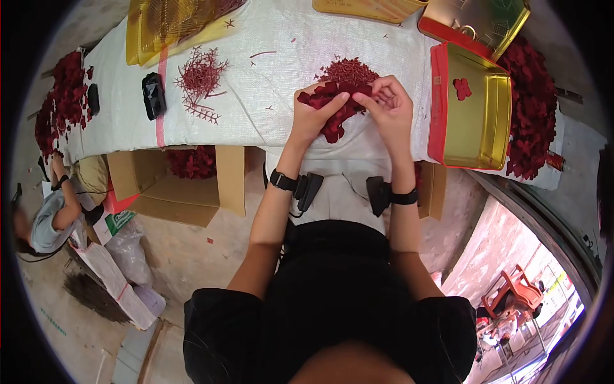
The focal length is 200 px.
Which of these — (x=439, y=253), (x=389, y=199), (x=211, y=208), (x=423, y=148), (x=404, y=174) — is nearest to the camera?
(x=404, y=174)

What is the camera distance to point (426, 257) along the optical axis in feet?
4.510

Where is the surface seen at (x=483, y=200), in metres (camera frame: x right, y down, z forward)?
(1.302, 0.047, 1.081)

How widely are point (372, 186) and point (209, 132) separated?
1.103 feet

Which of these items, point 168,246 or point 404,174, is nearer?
point 404,174

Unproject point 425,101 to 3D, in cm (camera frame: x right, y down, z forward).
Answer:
(23.0, -19.0, 32.3)

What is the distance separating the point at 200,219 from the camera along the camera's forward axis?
2.017 feet

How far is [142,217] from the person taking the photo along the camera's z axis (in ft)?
4.125

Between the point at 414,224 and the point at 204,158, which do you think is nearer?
the point at 414,224

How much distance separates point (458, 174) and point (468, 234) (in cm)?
59.5

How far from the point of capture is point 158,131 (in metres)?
0.339

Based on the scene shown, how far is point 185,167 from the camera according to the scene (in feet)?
2.752

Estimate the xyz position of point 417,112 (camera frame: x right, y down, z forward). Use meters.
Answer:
(0.211, -0.166, 0.332)

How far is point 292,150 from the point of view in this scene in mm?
324

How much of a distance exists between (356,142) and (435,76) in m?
0.228

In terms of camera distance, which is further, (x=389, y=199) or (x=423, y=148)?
(x=423, y=148)

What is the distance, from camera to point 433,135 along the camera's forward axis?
34.1 cm

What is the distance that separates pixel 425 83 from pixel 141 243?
2.126 meters

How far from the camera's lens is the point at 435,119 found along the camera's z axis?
326mm

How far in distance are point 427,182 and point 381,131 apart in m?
0.643

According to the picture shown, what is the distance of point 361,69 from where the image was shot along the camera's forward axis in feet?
0.961

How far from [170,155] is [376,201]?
3.672ft

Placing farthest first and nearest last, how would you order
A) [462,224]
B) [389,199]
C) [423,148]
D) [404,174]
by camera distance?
[462,224]
[423,148]
[389,199]
[404,174]
